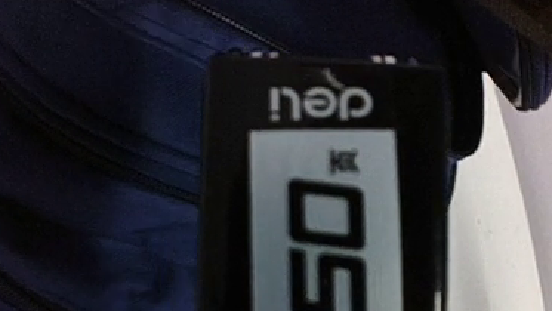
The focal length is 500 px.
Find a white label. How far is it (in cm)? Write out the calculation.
Pixel: (323, 187)
Edges: (252, 241), (400, 238)
Size in pixels = sqrt((400 - 252)**2 + (241 - 238)**2) = 148 px
Real size ~ 1.7 cm
Depth = focal length * real size / size in pixels = 500 * 1.7 / 148 = 5.7 cm
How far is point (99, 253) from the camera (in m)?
0.158
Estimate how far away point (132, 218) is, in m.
0.156
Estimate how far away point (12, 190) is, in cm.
14.4
